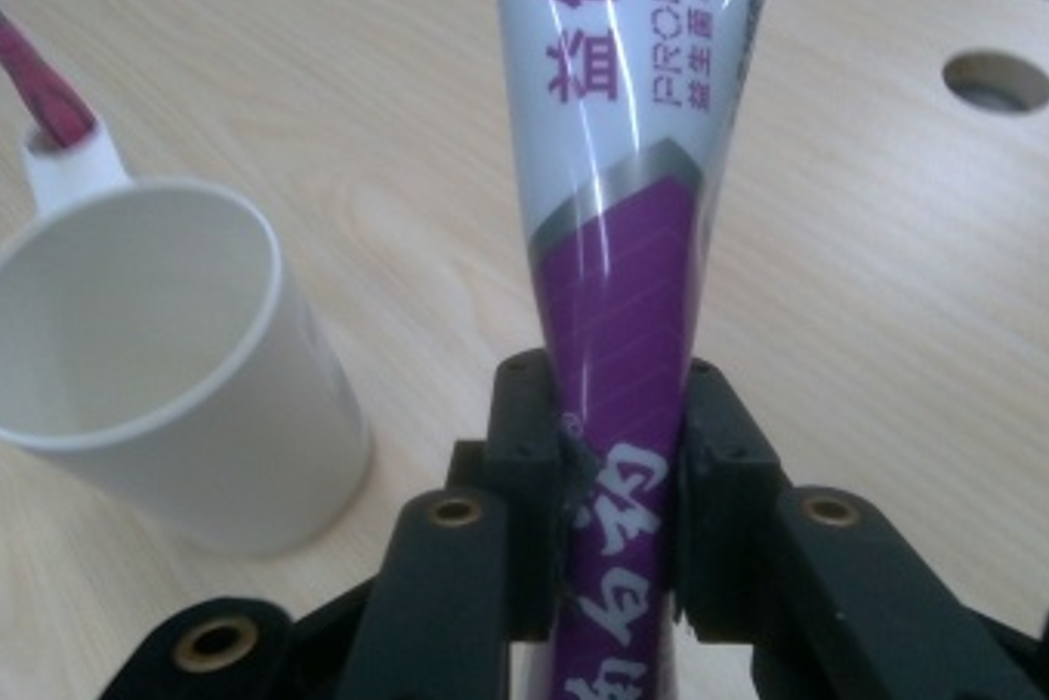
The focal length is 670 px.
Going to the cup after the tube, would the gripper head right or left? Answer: Left
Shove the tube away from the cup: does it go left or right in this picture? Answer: Right
